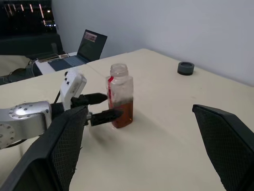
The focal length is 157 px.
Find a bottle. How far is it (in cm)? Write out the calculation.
Position in the image: (120, 95)
Edge pixels: (107, 96), (133, 95)
Size in the image = √((133 − 107)² + (96 − 95)²) = 26 px
Physical size ≈ 5.7 cm
Distance from the camera = focal length × physical size / size in the image = 157 × 5.7 / 26 = 34.4 cm
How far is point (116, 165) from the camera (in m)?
0.307
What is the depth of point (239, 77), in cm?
56.9
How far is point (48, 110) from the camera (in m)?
0.270
